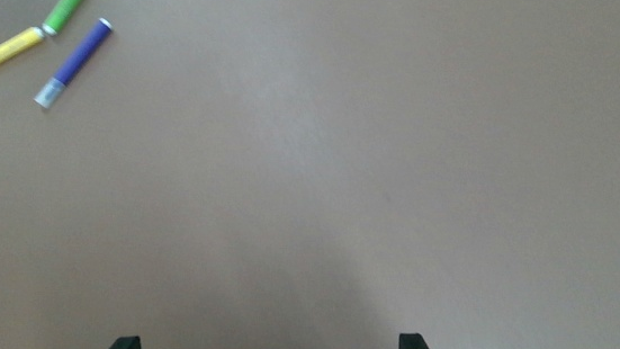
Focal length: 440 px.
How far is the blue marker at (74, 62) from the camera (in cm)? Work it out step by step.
Real span ≈ 13.1 cm
Opposite edges: (40, 103), (108, 22)
Span in the image = √((108 − 40)² + (103 − 22)²) = 106 px
Distance = focal length × real span ÷ span in the image = 440 × 13.1 ÷ 106 = 54.4 cm
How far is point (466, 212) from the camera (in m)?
0.346
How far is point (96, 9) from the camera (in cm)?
57.8
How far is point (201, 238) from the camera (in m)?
0.393
